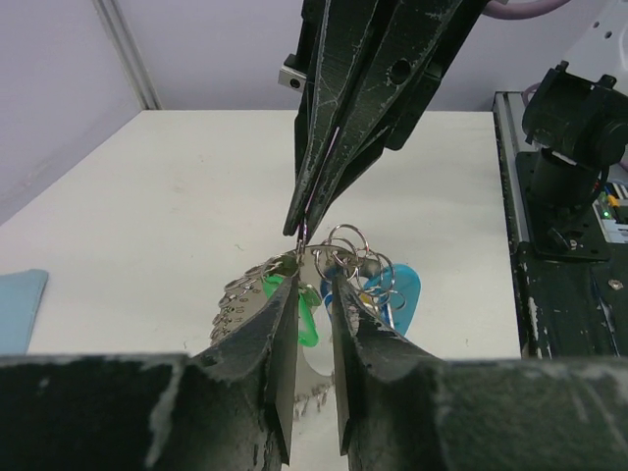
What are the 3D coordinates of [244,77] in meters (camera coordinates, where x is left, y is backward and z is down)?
(0.152, -0.772, -0.319)

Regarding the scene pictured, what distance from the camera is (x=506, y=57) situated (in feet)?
2.099

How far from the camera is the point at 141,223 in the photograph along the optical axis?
52.4cm

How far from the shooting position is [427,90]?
17.9 centimetres

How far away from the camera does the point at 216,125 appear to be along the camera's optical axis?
72.2 centimetres

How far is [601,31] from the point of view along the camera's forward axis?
1.108ft

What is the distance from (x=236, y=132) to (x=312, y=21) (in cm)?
54.2

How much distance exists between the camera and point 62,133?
0.672 meters

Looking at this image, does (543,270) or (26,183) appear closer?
(543,270)

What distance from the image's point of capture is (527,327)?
347mm

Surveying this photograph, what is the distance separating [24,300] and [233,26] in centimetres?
56.9

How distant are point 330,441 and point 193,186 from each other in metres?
0.415

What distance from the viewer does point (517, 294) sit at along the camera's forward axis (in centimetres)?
37.6

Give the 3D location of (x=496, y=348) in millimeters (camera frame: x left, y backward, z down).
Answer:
(-154, -333, 100)

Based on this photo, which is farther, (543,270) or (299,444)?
(543,270)

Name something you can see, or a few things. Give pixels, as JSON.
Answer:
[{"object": "blue tag", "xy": [401, 289]}, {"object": "green tag", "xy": [308, 317]}]

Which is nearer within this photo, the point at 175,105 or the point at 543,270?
the point at 543,270

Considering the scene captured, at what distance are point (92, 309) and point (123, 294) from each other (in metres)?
0.034
